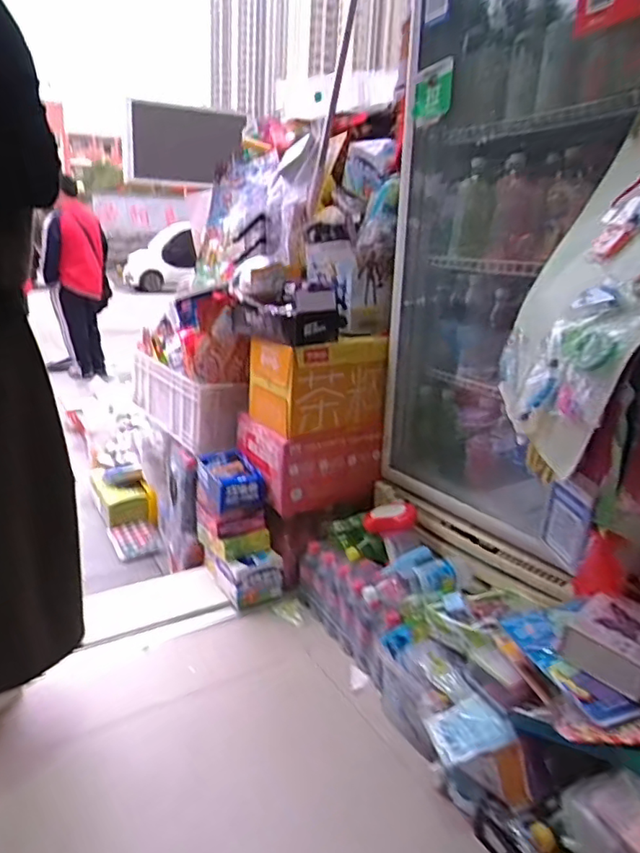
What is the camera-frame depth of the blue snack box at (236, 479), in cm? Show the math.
Edge pixels: (197, 483), (266, 483)
True size parallel to the image plane ≈ 17.0 cm
Size in the image = 266 − 197 = 69 px
Focal length ≈ 570 px
Depth = focal length × true size ÷ size in the image = 570 × 17.0 ÷ 69 = 140.4 cm
